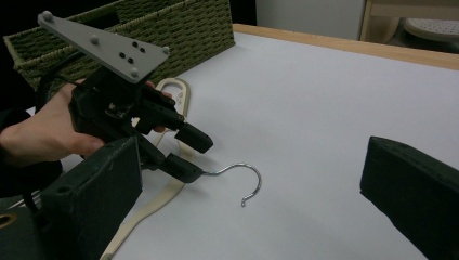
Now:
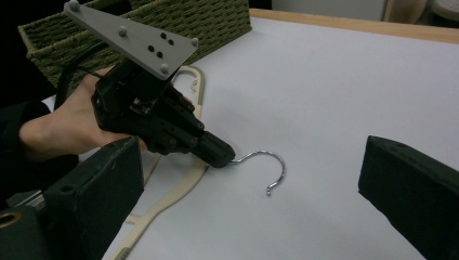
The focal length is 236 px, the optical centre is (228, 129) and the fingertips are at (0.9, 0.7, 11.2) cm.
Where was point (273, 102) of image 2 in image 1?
[253, 114]
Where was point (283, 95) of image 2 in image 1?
[262, 108]
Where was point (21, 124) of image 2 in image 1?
[2, 129]
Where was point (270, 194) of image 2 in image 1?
[244, 205]
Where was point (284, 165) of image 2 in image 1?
[260, 177]
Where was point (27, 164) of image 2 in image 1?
[9, 169]
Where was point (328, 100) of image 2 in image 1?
[304, 112]
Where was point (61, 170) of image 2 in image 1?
[47, 176]
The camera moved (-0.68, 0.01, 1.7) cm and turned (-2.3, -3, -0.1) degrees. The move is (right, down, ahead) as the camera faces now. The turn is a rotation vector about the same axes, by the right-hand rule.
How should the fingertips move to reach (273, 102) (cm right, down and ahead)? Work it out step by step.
Same point in image 1: (253, 114)
Lens distortion: small
With the camera's turn undone = (253, 114) rotated by (2.3, 3, 0.1) degrees = (266, 104)
Parallax in x = 266 − 273 = -7 px, too small to triangulate
Estimated depth ≈ 31.2 cm
Right of the camera = (x − centre x) × depth ÷ focal length = (273 − 228) × 31.2 ÷ 236 = 5.9 cm
Down from the camera = (y − centre y) × depth ÷ focal length = (102 − 129) × 31.2 ÷ 236 = -3.6 cm
From the fingertips = (right, down, depth) − fingertips = (5.9, -3.6, 31.2) − (0.9, 0.7, 11.2) = (5.0, -4.3, 20.0) cm
Is that point where the fingertips would close? no
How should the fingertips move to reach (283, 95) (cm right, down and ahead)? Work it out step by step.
Same point in image 1: (262, 108)
Lens distortion: small
With the camera's turn undone = (262, 108) rotated by (2.3, 3, 0.1) degrees = (275, 98)
Parallax in x = 275 − 283 = -8 px, too small to triangulate
Estimated depth ≈ 31.7 cm
Right of the camera = (x − centre x) × depth ÷ focal length = (283 − 228) × 31.7 ÷ 236 = 7.4 cm
Down from the camera = (y − centre y) × depth ÷ focal length = (95 − 129) × 31.7 ÷ 236 = -4.6 cm
From the fingertips = (right, down, depth) − fingertips = (7.4, -4.6, 31.7) − (0.9, 0.7, 11.2) = (6.5, -5.3, 20.5) cm
Is that point where the fingertips would close? no
